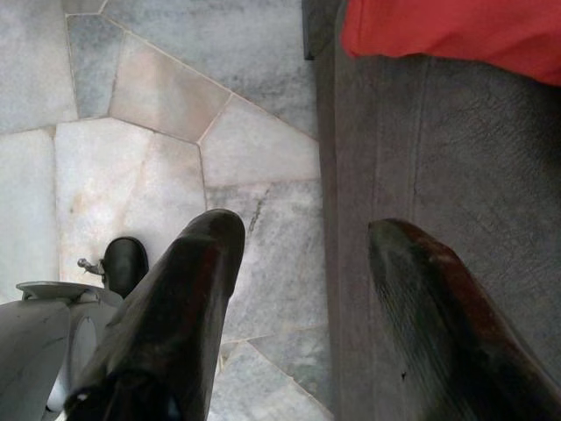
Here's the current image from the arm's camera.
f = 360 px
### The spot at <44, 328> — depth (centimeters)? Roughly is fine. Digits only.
24

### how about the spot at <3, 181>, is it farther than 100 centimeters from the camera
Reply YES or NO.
NO

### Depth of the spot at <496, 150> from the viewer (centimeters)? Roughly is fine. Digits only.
26

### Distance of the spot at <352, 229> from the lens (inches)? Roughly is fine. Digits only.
15

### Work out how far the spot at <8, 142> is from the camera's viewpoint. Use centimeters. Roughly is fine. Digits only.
59

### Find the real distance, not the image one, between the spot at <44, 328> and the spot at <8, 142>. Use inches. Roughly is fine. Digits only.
20

